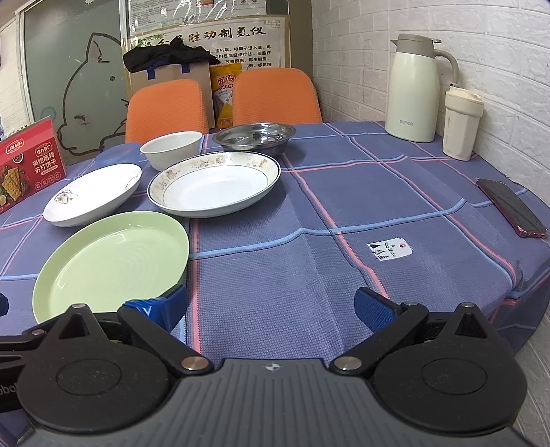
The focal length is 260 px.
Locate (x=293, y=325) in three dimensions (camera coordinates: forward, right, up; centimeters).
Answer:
(17.3, 1.3, -7.2)

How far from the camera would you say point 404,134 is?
51.4cm

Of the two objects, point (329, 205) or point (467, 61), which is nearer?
point (329, 205)

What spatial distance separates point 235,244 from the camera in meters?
0.25

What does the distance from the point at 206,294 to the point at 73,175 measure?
525mm

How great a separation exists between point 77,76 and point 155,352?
1801 millimetres

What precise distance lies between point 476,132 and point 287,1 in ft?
4.18

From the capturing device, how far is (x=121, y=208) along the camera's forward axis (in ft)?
1.06

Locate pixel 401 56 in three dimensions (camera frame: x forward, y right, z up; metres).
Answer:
(0.445, 0.281, 0.372)

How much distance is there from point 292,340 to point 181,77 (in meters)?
1.29

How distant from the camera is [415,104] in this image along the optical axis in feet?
1.54

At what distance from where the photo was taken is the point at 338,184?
346 millimetres

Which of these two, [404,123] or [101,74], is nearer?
[404,123]

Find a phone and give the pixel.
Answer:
(512,207)

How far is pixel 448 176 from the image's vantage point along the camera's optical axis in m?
0.36

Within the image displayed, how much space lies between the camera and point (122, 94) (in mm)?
1214

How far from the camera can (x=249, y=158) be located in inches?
14.93

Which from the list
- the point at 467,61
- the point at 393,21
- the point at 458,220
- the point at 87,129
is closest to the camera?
the point at 458,220
